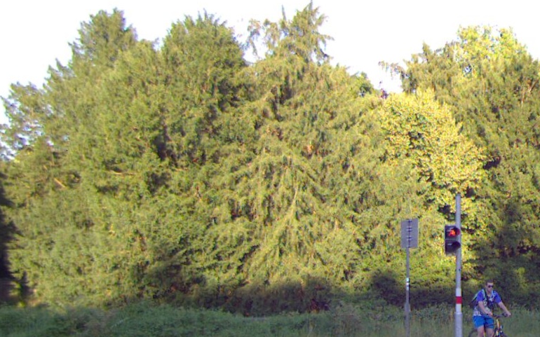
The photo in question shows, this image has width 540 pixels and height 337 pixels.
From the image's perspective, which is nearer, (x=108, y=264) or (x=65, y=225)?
(x=108, y=264)

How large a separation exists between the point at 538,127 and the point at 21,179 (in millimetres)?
29916

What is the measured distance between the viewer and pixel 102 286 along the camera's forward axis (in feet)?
114

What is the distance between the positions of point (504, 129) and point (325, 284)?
1553 centimetres

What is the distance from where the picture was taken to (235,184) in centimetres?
3560

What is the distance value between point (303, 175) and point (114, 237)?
979cm

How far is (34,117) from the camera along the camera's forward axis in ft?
151

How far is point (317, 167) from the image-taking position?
35.9 m

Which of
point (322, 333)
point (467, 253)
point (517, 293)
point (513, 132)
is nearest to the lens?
point (322, 333)

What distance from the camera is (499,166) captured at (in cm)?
3767

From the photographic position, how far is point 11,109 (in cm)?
4723

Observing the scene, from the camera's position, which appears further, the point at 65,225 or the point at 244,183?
the point at 65,225

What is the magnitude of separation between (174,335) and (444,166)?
2382 centimetres

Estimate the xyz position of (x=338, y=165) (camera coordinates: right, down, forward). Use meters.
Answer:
(3.49, -0.16, 35.74)

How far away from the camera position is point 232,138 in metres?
37.1

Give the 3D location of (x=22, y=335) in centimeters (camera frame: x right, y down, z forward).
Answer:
(-507, 341, 1566)

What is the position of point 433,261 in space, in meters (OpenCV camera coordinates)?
(7.94, 4.32, 33.17)

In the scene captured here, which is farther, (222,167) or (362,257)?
(222,167)

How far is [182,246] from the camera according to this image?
115 ft

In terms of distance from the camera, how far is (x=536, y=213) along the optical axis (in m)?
36.6

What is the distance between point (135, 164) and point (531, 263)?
69.5ft

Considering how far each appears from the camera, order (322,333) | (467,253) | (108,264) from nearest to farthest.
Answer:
(322,333) < (108,264) < (467,253)

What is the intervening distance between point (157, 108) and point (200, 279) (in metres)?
8.13
